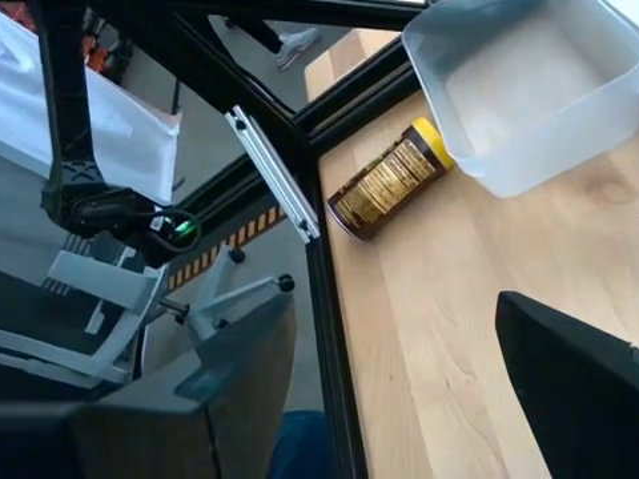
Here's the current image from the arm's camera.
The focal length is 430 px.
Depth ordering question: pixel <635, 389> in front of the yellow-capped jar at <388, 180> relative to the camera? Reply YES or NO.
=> YES
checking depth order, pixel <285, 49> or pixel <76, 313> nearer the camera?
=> pixel <76, 313>
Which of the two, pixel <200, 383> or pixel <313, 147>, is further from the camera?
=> pixel <313, 147>
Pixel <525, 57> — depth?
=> ~35.9 cm
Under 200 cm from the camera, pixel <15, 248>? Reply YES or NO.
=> YES
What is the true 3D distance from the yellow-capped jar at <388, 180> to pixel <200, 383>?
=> ~30.0 cm
